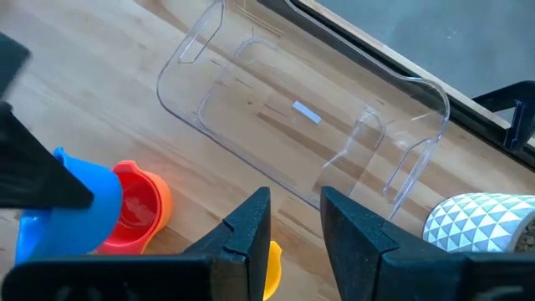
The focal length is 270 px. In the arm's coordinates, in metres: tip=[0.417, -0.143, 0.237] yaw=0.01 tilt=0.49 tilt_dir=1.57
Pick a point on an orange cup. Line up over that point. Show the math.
Orange cup: pixel (137, 205)
Going straight down, the gripper lands at: (279, 190)
Offset right in the image ≈ -0.167 m
Offset up in the image ≈ -0.018 m
Image right, in the arm's axes = (cos(yaw), sin(yaw)) = (cos(0.01), sin(0.01)) = (1.000, 0.010)
Image up, in the arm's axes = (-sin(yaw), cos(yaw)) = (-0.010, 1.000)
Move = offset right * image right + offset up * image up = -0.167 * (1.000, 0.010) + (-0.018) * (-0.010, 1.000) = (-0.167, -0.020) m
Target = tip + move = (0.417, -0.143) + (-0.167, -0.020) = (0.250, -0.163) m
Distance to move = sqrt((-0.167)^2 + (-0.020)^2) = 0.168 m
Lined up to begin with (within 0.02 m)? 0.168 >= 0.02, so no
